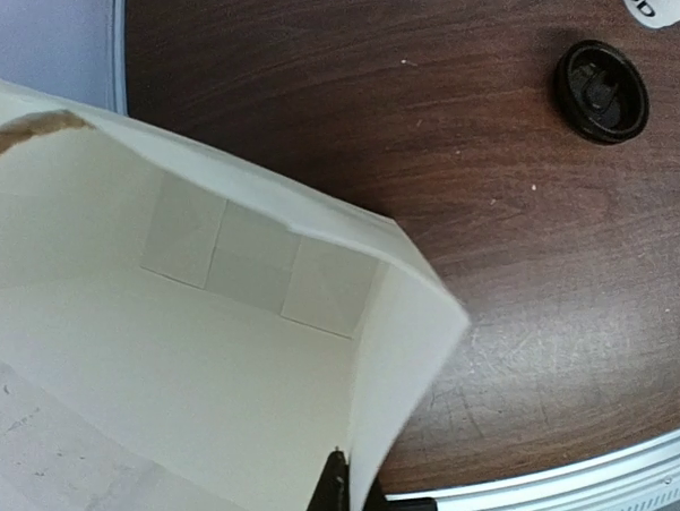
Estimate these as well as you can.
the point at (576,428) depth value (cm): 30.8
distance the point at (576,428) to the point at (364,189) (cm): 31.7
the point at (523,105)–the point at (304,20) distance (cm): 20.7
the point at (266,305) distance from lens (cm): 31.2
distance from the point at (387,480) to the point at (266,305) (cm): 22.1
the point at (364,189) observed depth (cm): 31.3
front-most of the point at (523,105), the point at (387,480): point at (523,105)
